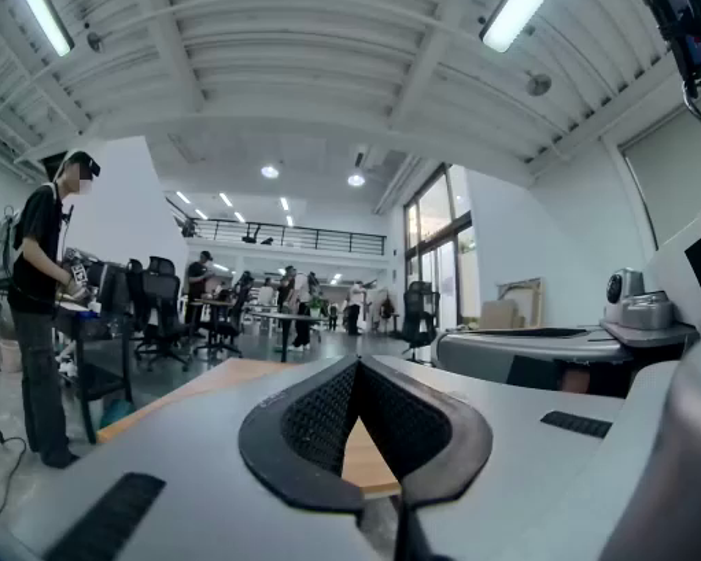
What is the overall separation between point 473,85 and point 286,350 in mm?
3015

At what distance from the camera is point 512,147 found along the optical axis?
1743 millimetres

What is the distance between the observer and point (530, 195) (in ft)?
6.820

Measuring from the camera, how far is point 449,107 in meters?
1.418

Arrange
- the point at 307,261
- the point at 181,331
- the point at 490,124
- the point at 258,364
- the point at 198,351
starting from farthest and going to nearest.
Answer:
the point at 307,261, the point at 198,351, the point at 181,331, the point at 490,124, the point at 258,364

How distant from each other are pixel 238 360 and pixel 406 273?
5.884m

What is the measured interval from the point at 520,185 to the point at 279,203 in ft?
21.768

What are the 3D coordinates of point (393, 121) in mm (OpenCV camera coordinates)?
(388, -1436, 1536)

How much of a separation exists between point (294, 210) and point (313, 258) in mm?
1815

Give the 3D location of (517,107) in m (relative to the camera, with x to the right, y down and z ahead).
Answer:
(1.617, -1.599, 1.231)

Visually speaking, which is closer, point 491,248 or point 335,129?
point 335,129

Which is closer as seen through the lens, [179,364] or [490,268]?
[179,364]

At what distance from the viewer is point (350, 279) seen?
716.0 centimetres

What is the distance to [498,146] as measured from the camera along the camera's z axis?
5.835ft

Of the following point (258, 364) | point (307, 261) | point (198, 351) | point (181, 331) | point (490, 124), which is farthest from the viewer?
point (307, 261)

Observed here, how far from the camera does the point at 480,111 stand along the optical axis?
54.65 inches

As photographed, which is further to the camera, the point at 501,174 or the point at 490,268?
the point at 490,268

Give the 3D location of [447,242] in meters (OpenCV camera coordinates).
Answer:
(2.263, -0.858, 4.484)

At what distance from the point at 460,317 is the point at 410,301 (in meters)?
2.019

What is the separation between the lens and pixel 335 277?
7.054 m

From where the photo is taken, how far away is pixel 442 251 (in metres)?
4.750

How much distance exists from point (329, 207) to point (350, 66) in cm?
584.8

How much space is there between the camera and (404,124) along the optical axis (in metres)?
1.592
